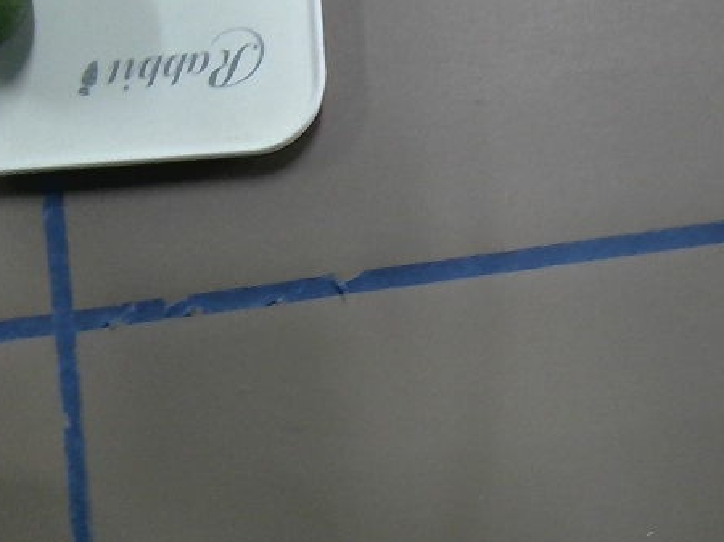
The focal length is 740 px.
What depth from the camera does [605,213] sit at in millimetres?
333

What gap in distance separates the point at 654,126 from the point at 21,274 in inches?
11.85

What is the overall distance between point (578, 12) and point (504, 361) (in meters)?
0.167

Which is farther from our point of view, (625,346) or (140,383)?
(140,383)

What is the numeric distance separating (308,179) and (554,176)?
11.4 centimetres

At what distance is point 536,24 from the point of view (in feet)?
1.136

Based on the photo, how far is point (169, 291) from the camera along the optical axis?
35.1 centimetres

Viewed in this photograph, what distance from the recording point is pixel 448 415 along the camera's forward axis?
332mm

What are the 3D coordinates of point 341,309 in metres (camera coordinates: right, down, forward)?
(-0.009, 0.018, 0.342)

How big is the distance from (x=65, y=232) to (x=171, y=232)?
0.165ft

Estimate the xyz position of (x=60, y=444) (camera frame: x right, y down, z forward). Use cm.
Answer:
(-13.7, 8.0, 34.9)

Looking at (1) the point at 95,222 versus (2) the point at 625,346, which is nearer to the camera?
(2) the point at 625,346

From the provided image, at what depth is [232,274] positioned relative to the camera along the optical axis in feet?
1.144

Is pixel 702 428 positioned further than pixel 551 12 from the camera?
No

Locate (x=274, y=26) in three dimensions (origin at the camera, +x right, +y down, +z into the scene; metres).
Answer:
(-0.041, -0.115, 0.357)

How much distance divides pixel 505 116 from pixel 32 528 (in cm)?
28.7

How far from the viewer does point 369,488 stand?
0.332m

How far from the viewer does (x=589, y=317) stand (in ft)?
1.080

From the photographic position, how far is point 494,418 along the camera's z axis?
32.9 cm

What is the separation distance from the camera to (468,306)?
0.336 m

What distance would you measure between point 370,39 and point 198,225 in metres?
0.119
